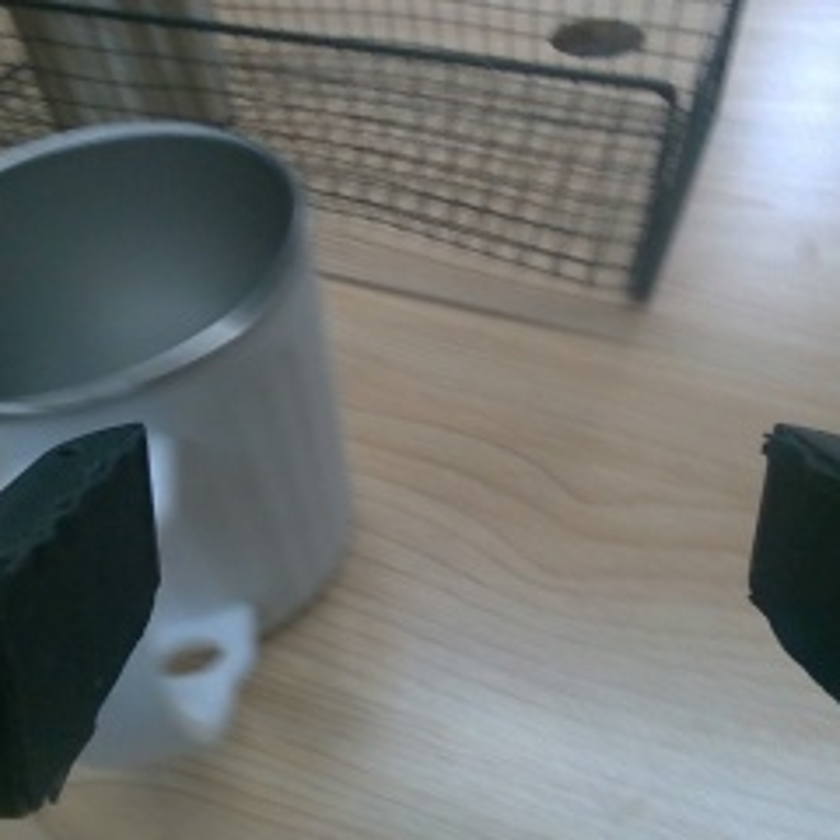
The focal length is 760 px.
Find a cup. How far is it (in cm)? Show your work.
Location: (82, 299)
Endpoints: (7, 153), (278, 622)
Size in the image = sqrt((278 - 7)^2 + (622 - 153)^2) = 542 px
Physical size ≈ 12.4 cm
Depth = focal length * physical size / size in the image = 760 * 12.4 / 542 = 17.4 cm
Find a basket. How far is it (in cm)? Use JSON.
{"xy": [488, 127], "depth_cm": 34.9}
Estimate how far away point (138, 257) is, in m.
0.185
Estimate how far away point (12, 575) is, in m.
0.061
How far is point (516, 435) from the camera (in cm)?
23.4
